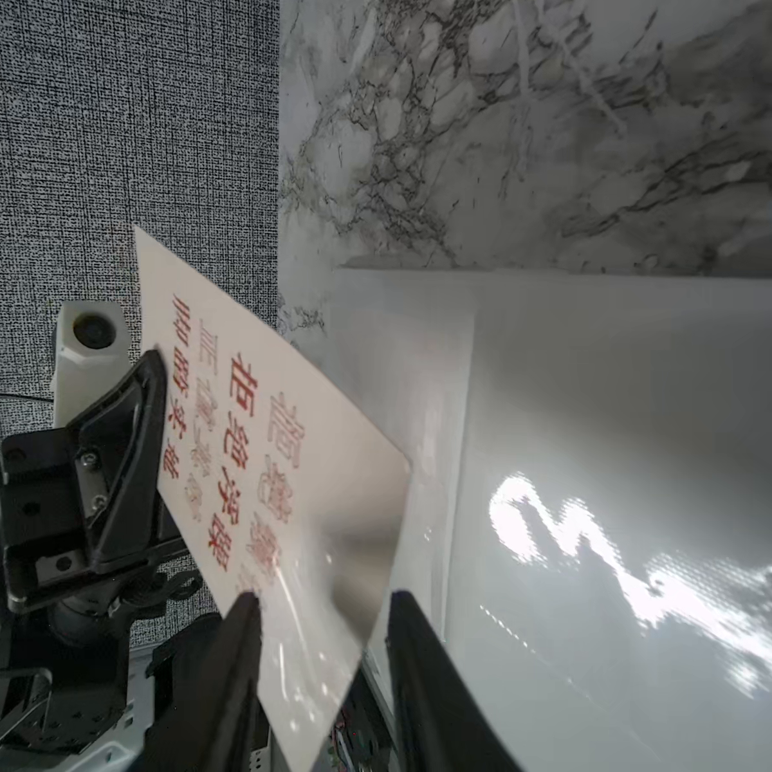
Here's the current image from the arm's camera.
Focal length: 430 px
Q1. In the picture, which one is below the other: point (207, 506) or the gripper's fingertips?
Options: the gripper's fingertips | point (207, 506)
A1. the gripper's fingertips

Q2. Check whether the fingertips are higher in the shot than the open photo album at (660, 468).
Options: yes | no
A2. no

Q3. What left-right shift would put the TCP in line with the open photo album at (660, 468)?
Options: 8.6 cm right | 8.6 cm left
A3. 8.6 cm right

